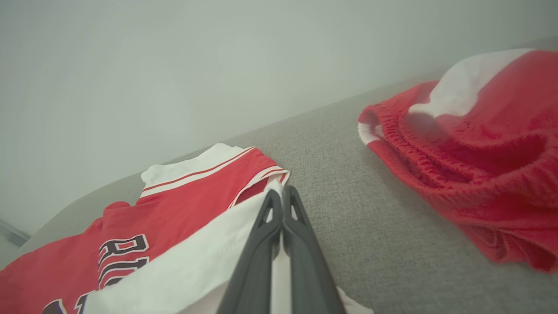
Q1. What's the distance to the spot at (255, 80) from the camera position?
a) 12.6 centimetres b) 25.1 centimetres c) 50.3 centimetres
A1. c

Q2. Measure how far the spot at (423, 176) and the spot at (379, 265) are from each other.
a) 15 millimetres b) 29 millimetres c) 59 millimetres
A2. c

